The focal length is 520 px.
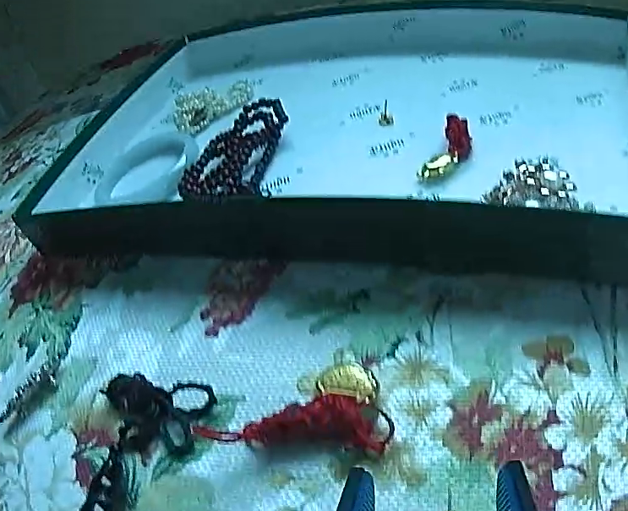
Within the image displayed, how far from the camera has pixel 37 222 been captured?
0.850 ft

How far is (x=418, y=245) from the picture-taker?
0.620 feet

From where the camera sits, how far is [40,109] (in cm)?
58.7

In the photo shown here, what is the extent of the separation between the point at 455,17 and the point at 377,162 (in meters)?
0.145

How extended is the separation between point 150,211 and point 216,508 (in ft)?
0.418

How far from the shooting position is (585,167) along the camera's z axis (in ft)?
0.708

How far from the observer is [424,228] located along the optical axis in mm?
180

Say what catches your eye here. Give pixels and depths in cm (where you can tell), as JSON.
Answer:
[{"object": "gold charm", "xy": [347, 381], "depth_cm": 16.7}, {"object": "dark green tray", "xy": [346, 233], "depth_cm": 19.6}, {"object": "sparkly brooch", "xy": [537, 184], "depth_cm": 19.4}, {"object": "small gold pin", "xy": [384, 116], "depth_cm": 28.0}, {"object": "white bangle", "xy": [152, 167]}, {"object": "dark bead necklace", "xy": [241, 152]}]

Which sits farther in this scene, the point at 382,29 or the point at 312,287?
the point at 382,29

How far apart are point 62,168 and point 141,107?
0.085 metres

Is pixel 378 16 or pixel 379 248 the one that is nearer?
pixel 379 248

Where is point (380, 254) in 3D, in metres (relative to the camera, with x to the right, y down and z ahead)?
(0.026, -0.001, 0.200)

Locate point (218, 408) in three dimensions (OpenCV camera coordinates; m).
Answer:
(-0.036, 0.053, 0.181)

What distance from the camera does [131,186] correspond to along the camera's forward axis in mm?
309

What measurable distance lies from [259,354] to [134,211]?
90 millimetres

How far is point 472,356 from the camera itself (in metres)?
0.166

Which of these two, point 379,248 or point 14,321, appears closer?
point 379,248

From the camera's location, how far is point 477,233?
6.87 inches
